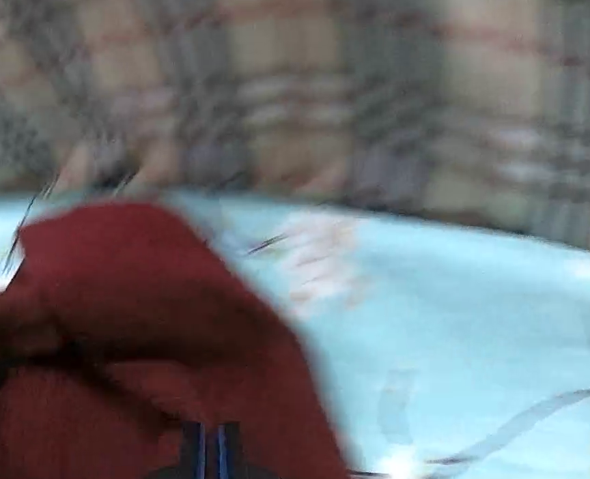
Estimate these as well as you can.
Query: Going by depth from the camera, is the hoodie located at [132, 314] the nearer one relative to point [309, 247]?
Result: Yes
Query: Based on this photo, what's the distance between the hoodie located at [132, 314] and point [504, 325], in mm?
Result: It comes to 144 millimetres.
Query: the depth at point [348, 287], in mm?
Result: Its depth is about 172 millimetres.
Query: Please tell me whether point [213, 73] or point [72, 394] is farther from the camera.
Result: That would be point [213, 73].
